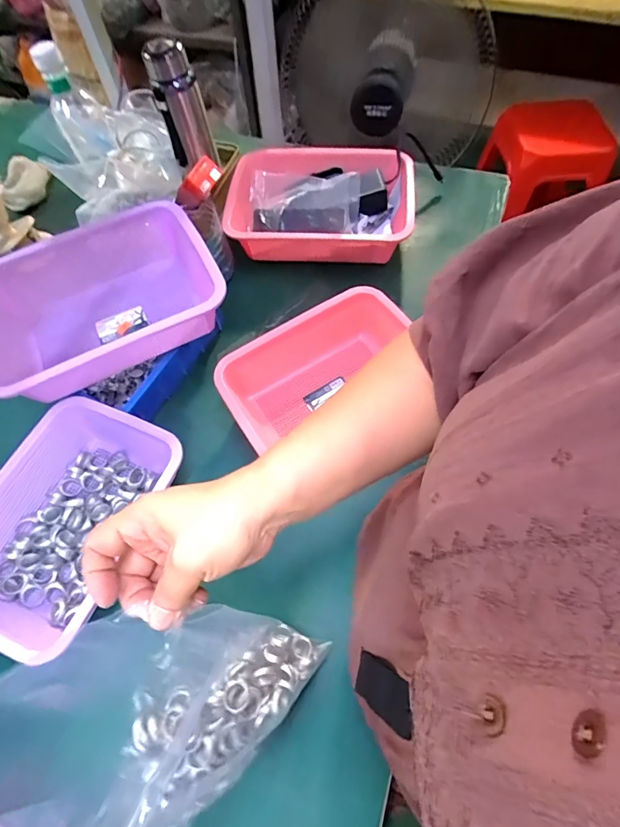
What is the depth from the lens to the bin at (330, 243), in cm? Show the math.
Edge pixels: (225, 203), (415, 208)
True size parallel to the image plane ≈ 32.1 cm
Size in the image = sqrt((415 - 225)^2 + (208 - 203)^2) = 190 px
Focal length ≈ 420 px
Distance from the camera = focal length * true size / size in the image = 420 * 32.1 / 190 = 71.0 cm
